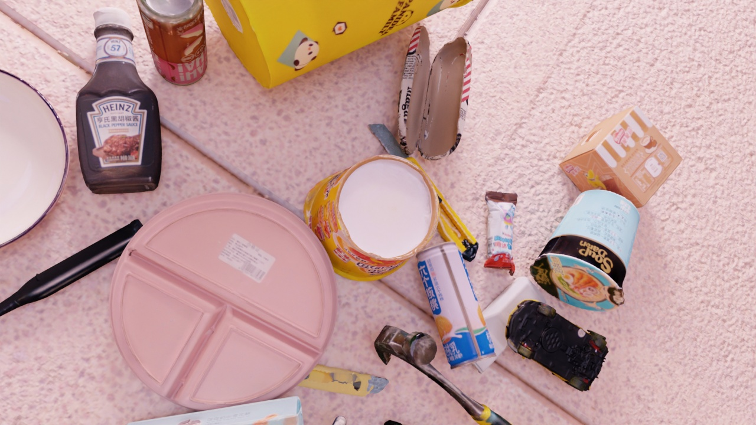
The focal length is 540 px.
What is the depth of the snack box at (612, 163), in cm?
70.0
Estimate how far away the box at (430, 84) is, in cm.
64.7
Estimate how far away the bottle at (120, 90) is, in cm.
57.1
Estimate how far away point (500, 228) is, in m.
0.655
